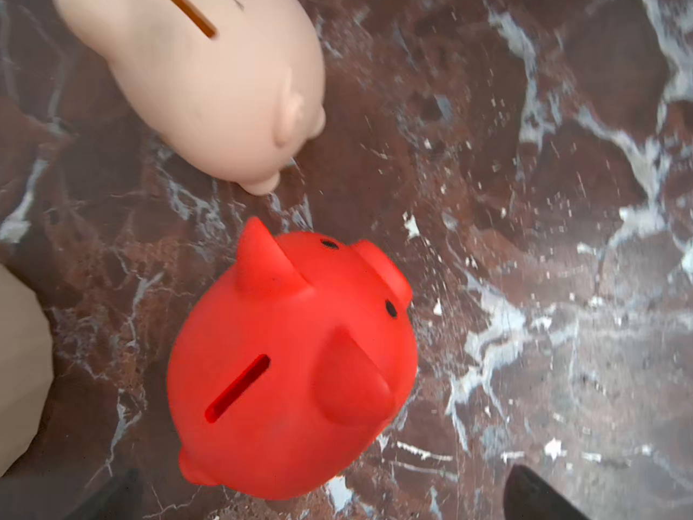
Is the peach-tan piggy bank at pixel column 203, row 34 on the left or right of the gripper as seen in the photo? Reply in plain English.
Hmm, left.
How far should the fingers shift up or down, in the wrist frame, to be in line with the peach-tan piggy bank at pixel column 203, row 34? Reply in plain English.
Approximately 0.105 m up.
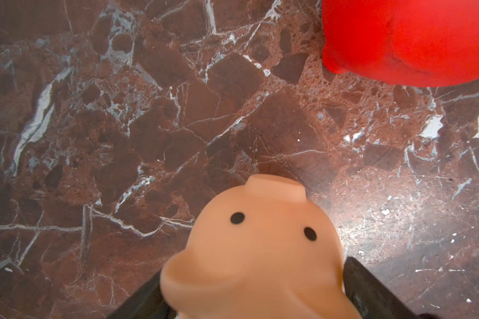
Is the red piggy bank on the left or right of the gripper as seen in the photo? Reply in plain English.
Hmm, right.
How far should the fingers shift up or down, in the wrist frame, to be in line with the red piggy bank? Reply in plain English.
Approximately 0.096 m up.
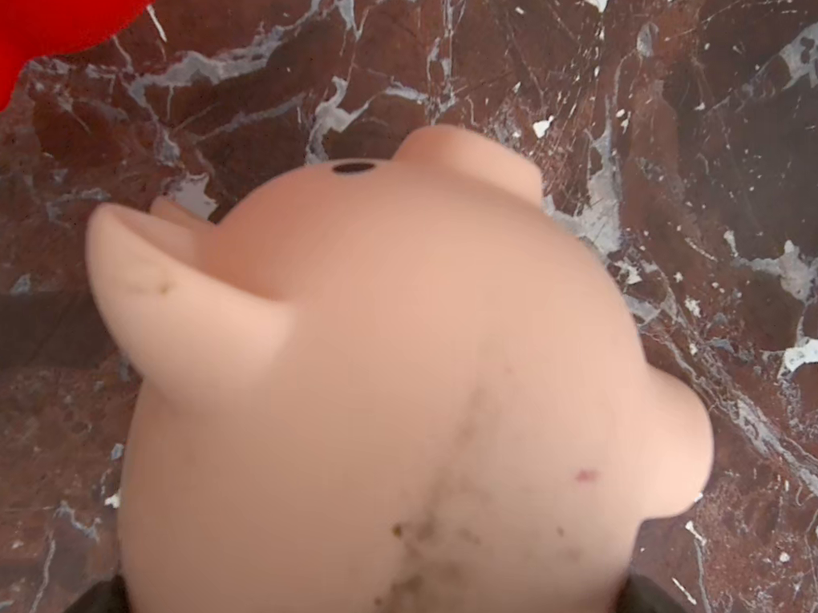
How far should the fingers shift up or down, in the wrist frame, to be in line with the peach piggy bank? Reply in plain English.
Approximately 0.041 m up.
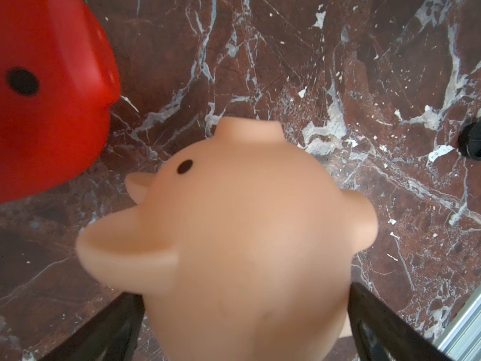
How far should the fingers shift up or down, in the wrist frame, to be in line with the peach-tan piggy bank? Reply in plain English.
Approximately 0.042 m up.
